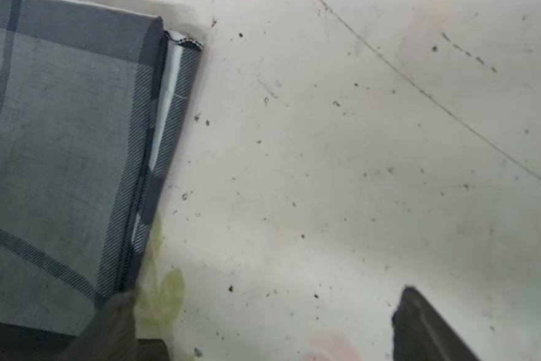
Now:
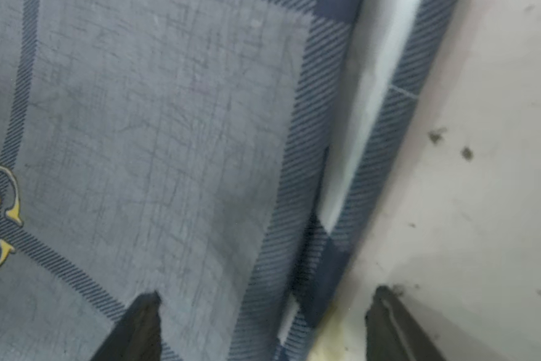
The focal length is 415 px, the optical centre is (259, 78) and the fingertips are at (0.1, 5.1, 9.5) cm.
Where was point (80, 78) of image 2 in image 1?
[30, 116]
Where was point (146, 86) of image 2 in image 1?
[68, 113]
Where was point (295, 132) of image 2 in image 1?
[133, 117]
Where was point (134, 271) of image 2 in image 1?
[53, 228]
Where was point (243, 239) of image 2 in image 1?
[112, 185]
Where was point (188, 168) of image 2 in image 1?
[88, 155]
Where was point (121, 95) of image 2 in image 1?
[54, 122]
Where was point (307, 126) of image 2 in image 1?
[137, 113]
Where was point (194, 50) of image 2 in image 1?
[92, 88]
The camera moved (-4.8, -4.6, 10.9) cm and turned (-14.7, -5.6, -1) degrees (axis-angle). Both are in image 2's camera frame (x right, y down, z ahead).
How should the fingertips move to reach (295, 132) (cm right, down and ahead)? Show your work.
In image 1: (133, 117)
Lens distortion: small
Without the rotation = (133, 117) rotated by (14.7, 5.6, 1) degrees = (176, 8)
Parallax in y = 8 − 132 = -124 px
Pixels from centre = 8 − 78 = -70 px
Depth = (focal length × move down − pixels from centre × move ahead) / parallax = (415 × (-4.6) − (-70) × 10.9) / (-124) = (-1909 − (-763)) / (-124) = -1146 / (-124) = 9.2 cm
Right of the camera = (x − centre x) × depth / focal length = (295 − 259) × 9.2 / 415 = 0.8 cm
Down from the camera = (y − centre y) × depth / focal length = (132 − 78) × 9.2 / 415 = 1.2 cm
From the fingertips = (right, down, depth) − fingertips = (0.8, 1.2, 9.2) − (0.1, 5.1, 9.5) = (0.7, -3.9, -0.3) cm
Between the fingers? no
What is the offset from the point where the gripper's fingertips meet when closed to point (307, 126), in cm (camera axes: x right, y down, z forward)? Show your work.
In image 1: (137, 113)
Lens distortion: small
Without the rotation = (137, 113) rotated by (14.7, 5.6, 1) degrees = (179, 4)
Parallax in x = 179 − 307 = -128 px
Pixels from centre = 179 − 259 = -80 px
Depth = (focal length × move right − pixels from centre × move ahead) / parallax = (415 × (-4.8) − (-80) × 10.9) / (-128) = (-1992 − (-872)) / (-128) = -1120 / (-128) = 8.8 cm
Right of the camera = (x − centre x) × depth / focal length = (307 − 259) × 8.8 / 415 = 1.0 cm
Down from the camera = (y − centre y) × depth / focal length = (126 − 78) × 8.8 / 415 = 1.0 cm
From the fingertips = (right, down, depth) − fingertips = (1.0, 1.0, 8.8) − (0.1, 5.1, 9.5) = (0.9, -4.1, -0.7) cm
Between the fingers? no
